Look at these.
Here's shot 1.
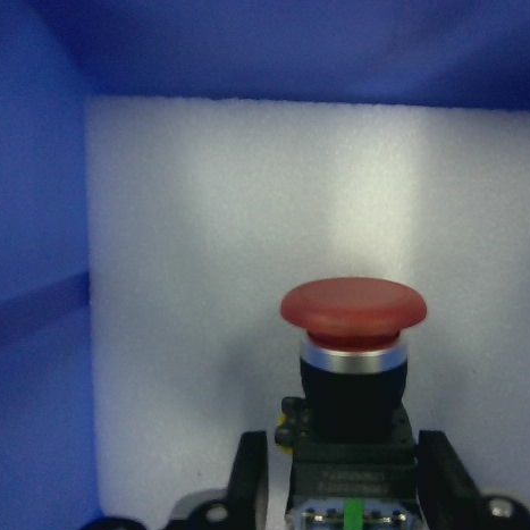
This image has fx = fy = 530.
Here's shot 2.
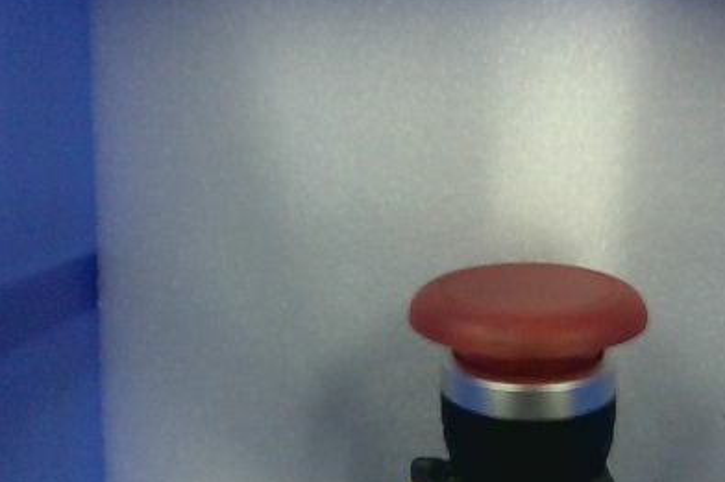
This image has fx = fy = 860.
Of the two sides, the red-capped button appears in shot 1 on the right.
